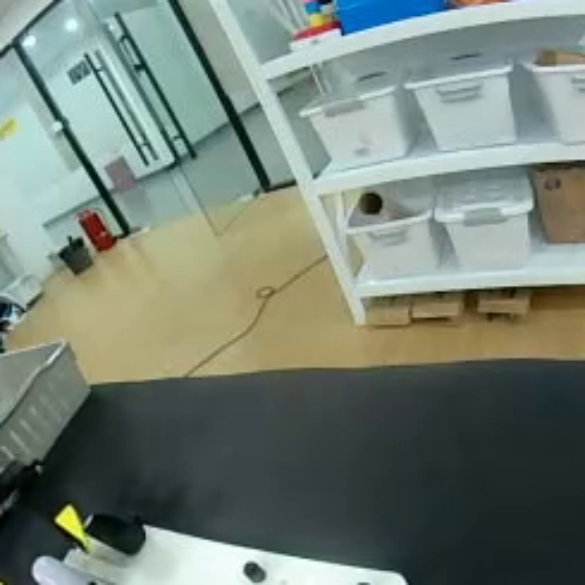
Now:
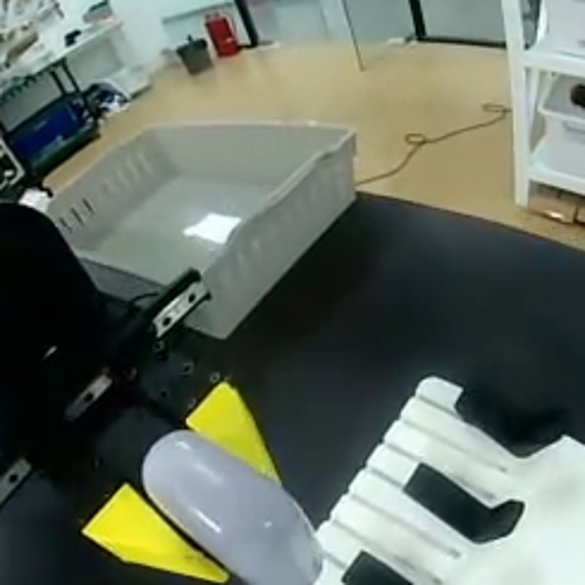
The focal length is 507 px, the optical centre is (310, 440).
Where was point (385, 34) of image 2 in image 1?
[235, 195]
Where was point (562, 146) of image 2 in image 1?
[378, 256]
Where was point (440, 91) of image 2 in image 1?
[285, 238]
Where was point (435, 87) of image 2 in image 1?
[281, 234]
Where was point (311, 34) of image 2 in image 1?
[174, 211]
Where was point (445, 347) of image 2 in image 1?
[113, 492]
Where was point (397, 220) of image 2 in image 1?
[110, 402]
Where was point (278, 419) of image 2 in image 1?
[20, 567]
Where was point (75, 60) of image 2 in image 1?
out of view
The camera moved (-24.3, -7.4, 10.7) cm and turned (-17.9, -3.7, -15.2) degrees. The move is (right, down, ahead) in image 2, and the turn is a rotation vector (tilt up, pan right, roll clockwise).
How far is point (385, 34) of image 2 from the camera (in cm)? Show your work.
In image 1: (235, 195)
Lens distortion: too large to triangulate
Estimated depth ≈ 265.7 cm
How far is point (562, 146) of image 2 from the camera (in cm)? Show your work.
In image 1: (378, 256)
Lens distortion: too large to triangulate
Estimated depth ≈ 124.3 cm
